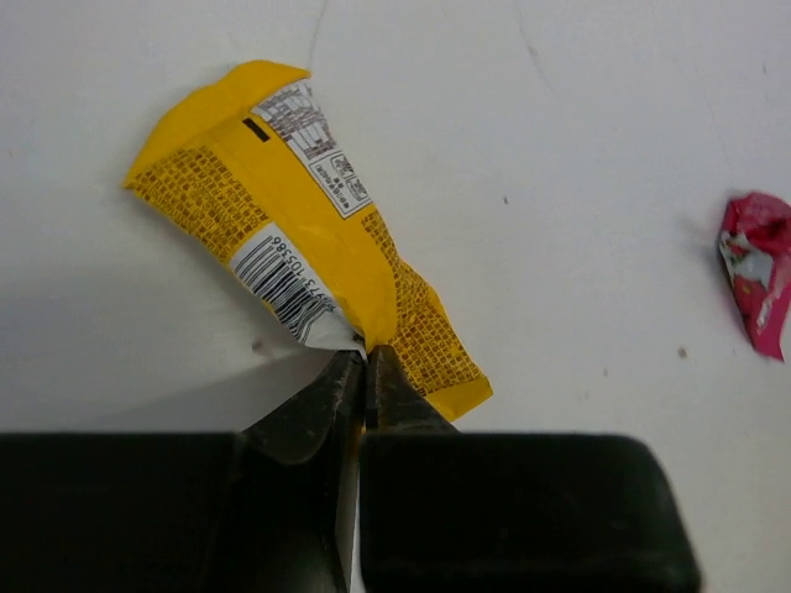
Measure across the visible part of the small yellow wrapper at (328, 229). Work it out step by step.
True size ≈ 10.9 cm
Opposite edges: (182, 100), (465, 351)
Size in the image = sqrt((465 - 182)^2 + (351 - 100)^2) = 378 px
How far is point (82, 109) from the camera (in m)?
0.13
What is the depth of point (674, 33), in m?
0.25
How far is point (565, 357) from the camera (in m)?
0.20
